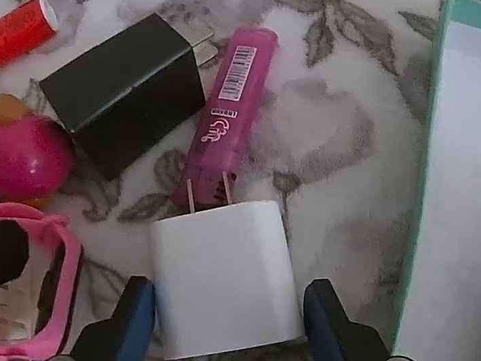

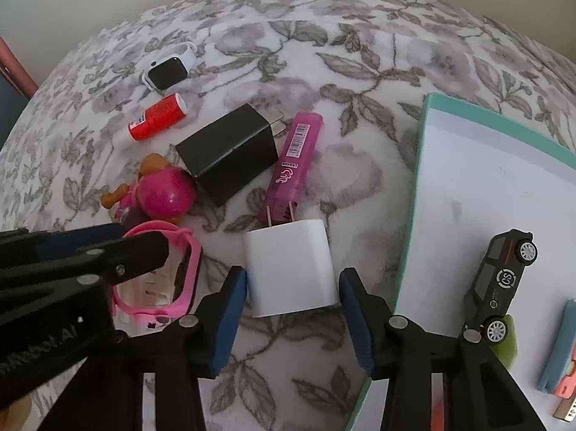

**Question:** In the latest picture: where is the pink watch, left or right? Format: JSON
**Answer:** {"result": "left"}

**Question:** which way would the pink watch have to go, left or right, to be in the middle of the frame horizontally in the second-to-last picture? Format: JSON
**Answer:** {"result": "right"}

